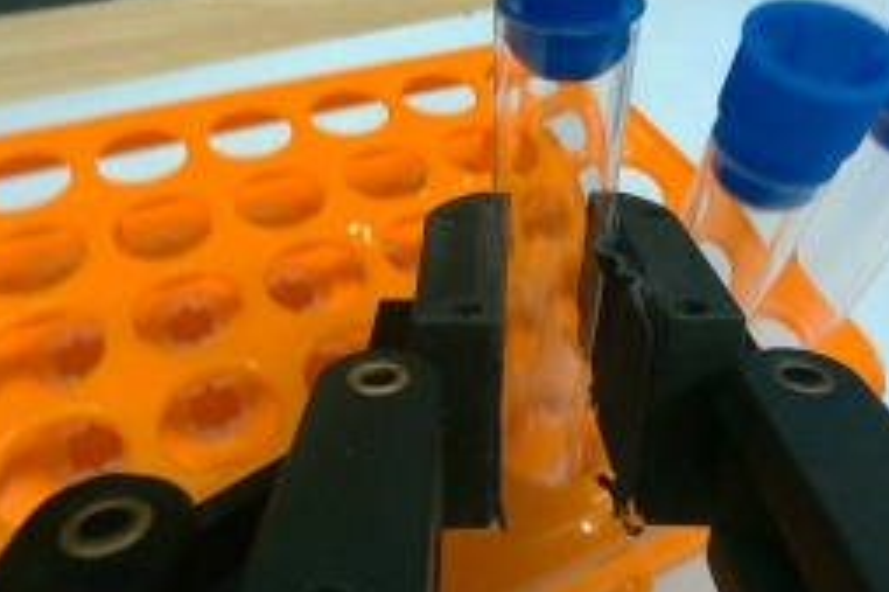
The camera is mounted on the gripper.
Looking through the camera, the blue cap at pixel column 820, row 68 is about 7.7 cm away.
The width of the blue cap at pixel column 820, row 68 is 1.6 cm.
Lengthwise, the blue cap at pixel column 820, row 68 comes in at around 2.2 cm.
